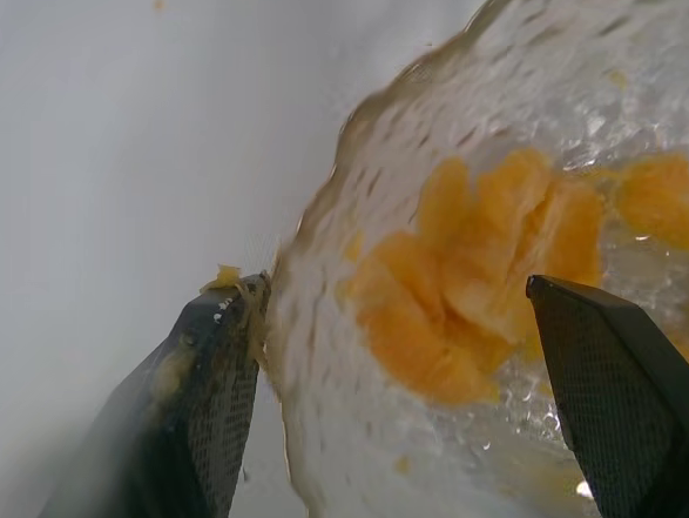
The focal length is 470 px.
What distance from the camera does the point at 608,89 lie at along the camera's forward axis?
138mm

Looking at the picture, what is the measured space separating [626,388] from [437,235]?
83 mm

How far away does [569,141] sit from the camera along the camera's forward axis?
0.477 ft

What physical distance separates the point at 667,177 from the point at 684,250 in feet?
0.08

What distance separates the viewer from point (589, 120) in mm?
143

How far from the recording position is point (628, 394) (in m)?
0.07

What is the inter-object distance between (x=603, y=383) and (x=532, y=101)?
99 mm

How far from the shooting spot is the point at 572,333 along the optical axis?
0.278 ft

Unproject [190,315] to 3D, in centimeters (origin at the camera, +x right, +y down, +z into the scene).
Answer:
(-2.5, 0.9, 7.8)

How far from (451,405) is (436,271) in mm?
43

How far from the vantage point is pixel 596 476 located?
7.6 cm

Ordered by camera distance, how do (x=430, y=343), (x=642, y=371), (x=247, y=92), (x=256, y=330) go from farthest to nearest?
(x=247, y=92) → (x=430, y=343) → (x=256, y=330) → (x=642, y=371)

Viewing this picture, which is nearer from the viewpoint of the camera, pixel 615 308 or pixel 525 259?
pixel 615 308

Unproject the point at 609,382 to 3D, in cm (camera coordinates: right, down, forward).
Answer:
(4.2, 1.9, 7.1)

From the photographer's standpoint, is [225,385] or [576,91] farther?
[576,91]

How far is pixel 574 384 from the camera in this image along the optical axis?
8.4 cm

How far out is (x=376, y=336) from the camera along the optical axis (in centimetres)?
14.2

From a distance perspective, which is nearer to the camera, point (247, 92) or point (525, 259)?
point (525, 259)

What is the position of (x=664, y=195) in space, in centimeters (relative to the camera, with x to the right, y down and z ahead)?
(9.9, -2.0, 13.9)

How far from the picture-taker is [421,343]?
0.458 feet

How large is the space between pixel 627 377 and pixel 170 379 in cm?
6.5

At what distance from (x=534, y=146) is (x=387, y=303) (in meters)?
0.07

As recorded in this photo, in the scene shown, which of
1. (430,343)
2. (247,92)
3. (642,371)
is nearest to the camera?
(642,371)
